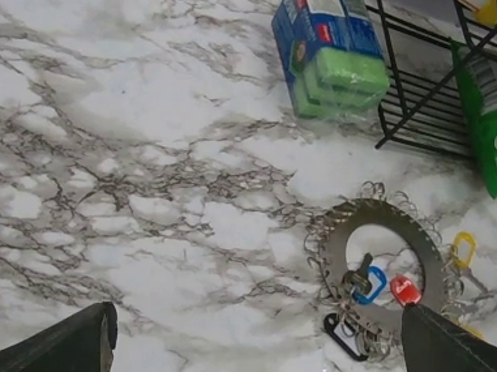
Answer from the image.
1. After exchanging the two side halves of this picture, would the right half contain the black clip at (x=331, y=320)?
no
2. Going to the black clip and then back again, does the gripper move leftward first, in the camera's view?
no
